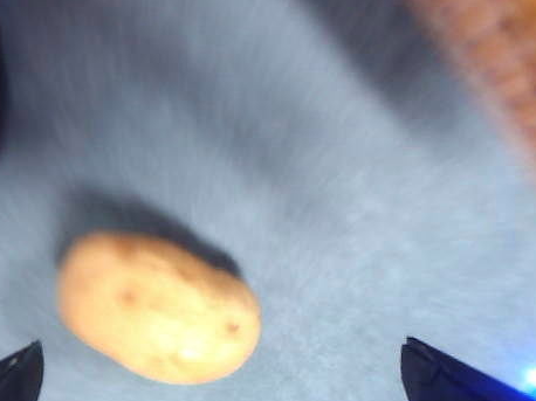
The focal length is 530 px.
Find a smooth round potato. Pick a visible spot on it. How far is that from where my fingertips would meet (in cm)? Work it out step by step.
Where the fingertips would meet: at (223, 358), depth ≈ 13.3 cm
Smooth round potato: at (158, 309), depth ≈ 22.0 cm
Ahead = object depth - fingertip depth = 22.0 - 13.3 = 8.7 cm
Right of the fingertips ≈ -2.7 cm
Down from the fingertips ≈ -0.3 cm
Total distance = √(ahead² + right² + down²) = √(8.7² + (-2.7)² + (-0.3)²) = 9.1 cm
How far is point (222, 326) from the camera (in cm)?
22.7
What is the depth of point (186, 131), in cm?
27.1
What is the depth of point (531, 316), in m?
0.28
